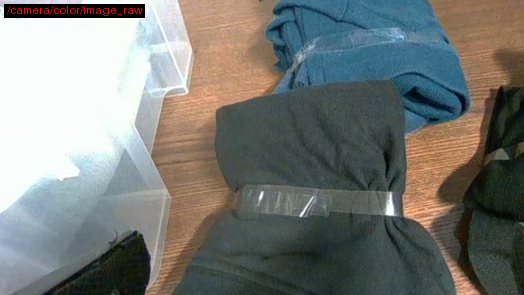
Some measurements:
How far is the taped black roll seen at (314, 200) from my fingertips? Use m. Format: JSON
{"estimate_m": 0.099}
